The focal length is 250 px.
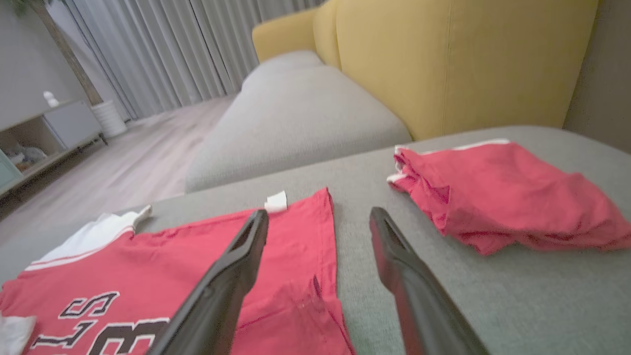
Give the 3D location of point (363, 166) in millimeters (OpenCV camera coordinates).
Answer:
(69, -16, 366)

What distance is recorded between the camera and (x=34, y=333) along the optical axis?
8.46 inches

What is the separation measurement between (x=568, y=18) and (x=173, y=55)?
12.442ft

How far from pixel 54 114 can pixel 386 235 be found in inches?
118.53

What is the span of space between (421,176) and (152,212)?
0.387m

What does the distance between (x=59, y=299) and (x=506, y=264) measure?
41.9 cm

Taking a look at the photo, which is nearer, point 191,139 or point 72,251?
point 72,251

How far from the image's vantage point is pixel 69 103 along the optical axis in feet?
7.318

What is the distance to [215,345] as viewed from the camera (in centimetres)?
5.7

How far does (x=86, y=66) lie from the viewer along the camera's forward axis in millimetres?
2931

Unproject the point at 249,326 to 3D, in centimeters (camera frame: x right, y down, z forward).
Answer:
(-4.4, 10.1, 16.4)

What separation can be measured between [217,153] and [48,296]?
0.413 meters

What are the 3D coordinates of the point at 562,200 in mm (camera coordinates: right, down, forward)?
(179, 16, 177)

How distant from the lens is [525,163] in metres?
0.258

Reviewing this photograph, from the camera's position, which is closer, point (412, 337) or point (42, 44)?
point (412, 337)

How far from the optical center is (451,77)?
1.570 ft

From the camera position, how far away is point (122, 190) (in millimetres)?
1482

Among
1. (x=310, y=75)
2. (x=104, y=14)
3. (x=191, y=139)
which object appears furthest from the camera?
(x=104, y=14)

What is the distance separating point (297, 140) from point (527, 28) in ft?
1.498

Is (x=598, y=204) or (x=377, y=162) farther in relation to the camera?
(x=377, y=162)

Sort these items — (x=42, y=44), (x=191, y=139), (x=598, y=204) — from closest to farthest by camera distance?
(x=598, y=204) → (x=191, y=139) → (x=42, y=44)

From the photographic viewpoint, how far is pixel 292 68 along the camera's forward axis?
5.487ft

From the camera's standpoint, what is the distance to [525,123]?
505 mm
